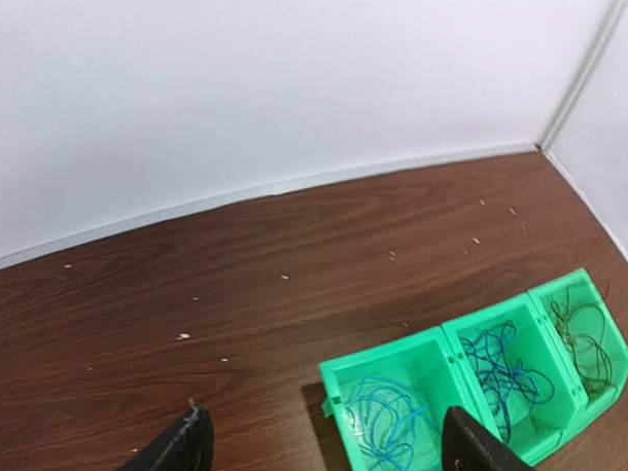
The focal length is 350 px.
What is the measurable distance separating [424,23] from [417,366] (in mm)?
417

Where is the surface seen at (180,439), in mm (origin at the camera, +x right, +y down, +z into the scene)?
(-33, 50, 71)

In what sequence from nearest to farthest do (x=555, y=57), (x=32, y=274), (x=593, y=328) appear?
(x=593, y=328), (x=32, y=274), (x=555, y=57)

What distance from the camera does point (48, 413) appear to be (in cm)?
28.3

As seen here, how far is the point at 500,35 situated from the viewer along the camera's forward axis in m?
0.414

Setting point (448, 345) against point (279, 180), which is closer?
point (448, 345)

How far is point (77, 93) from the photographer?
0.991 ft

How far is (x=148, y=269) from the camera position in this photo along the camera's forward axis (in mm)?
407

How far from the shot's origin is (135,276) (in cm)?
40.0

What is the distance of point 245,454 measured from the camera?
0.292 meters

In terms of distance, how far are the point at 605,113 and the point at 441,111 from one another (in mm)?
379

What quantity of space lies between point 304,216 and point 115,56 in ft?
1.028

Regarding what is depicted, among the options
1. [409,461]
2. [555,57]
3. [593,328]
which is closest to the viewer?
[409,461]

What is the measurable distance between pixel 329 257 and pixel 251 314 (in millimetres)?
122

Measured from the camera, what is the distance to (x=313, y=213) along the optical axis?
478mm

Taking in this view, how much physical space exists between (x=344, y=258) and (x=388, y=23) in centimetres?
30.5

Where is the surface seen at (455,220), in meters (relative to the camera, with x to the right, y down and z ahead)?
(0.212, -0.023, 0.490)

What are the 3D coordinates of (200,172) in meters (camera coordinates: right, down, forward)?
(-0.156, -0.087, 0.455)

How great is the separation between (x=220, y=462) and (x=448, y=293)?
33.2 cm

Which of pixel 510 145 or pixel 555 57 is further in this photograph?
pixel 510 145

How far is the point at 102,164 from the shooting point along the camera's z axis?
38.3 centimetres

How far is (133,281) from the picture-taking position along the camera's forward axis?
396 mm

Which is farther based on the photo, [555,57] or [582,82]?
[582,82]
